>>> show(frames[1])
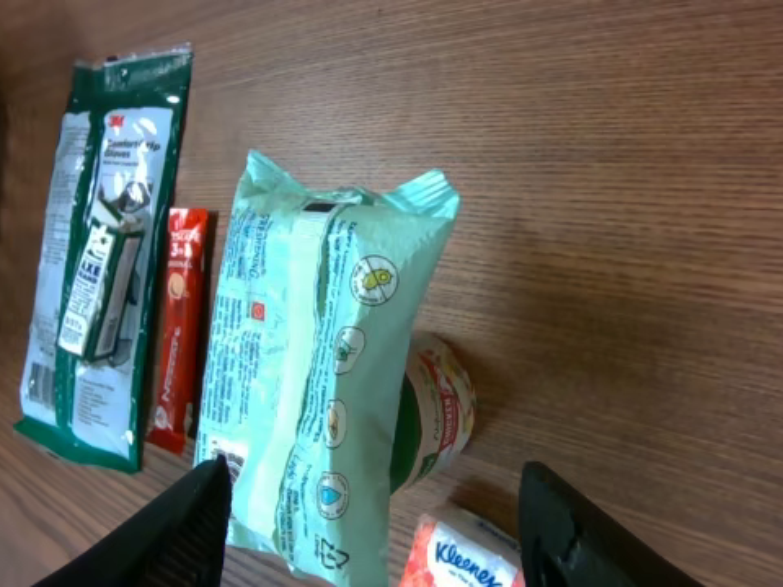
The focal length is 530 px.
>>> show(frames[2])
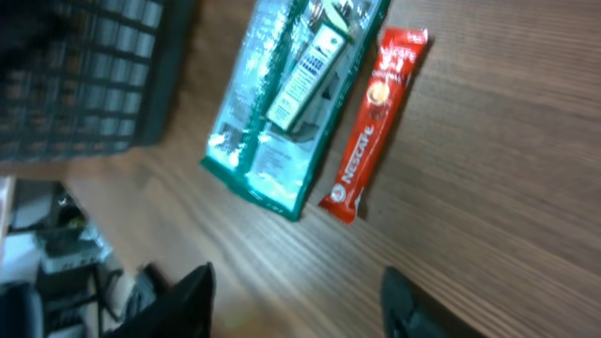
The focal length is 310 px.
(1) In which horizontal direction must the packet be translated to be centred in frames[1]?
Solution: right
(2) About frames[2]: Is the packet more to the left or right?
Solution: right
